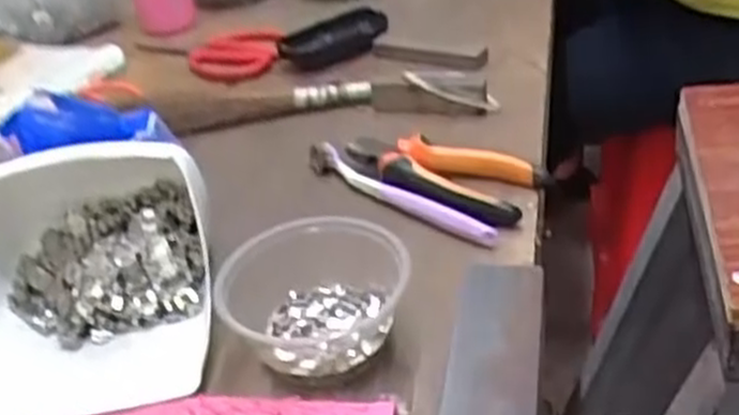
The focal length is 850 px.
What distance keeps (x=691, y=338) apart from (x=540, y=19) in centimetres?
37.4

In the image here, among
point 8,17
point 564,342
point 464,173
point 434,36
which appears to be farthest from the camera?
point 564,342

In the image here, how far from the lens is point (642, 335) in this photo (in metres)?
0.912

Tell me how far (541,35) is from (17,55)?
20.34 inches

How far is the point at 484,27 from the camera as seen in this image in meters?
0.796

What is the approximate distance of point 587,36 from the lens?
3.790 ft

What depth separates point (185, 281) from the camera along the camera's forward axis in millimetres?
521

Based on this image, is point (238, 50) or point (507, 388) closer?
point (507, 388)

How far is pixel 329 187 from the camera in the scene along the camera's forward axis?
64.0 centimetres

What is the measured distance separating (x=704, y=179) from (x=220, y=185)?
1.218ft

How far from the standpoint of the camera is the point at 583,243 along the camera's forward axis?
5.434 ft

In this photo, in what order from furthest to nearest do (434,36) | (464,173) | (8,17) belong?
1. (8,17)
2. (434,36)
3. (464,173)

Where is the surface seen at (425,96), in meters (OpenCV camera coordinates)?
(0.046, -0.091, 0.699)

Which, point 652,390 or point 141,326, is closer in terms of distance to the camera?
point 141,326

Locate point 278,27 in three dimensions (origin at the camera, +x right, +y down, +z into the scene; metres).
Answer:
(-0.107, -0.213, 1.008)

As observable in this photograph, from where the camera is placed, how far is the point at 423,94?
69.9cm

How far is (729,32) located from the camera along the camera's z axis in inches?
45.66

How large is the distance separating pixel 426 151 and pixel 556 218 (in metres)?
1.083

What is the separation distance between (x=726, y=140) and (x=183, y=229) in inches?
17.19

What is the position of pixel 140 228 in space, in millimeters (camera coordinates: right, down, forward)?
(-145, 13, 541)

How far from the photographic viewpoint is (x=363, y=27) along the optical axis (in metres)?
0.829

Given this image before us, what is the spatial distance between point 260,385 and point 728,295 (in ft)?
0.977

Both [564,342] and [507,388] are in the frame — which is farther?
[564,342]
